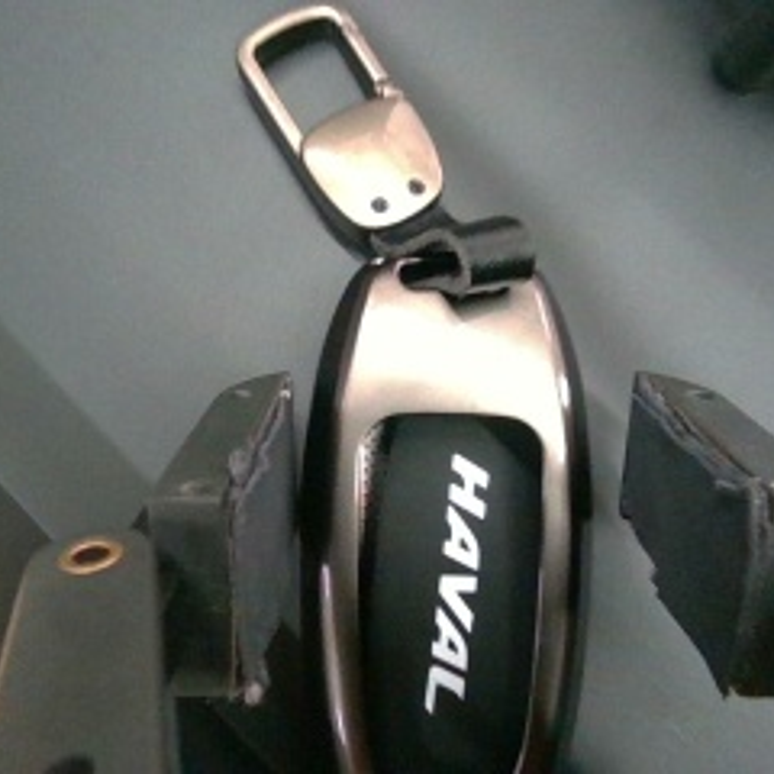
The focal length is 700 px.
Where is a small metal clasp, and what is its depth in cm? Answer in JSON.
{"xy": [366, 156], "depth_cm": 11.7}
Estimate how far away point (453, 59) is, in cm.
12.4
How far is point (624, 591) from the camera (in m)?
0.114
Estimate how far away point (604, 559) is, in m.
0.111
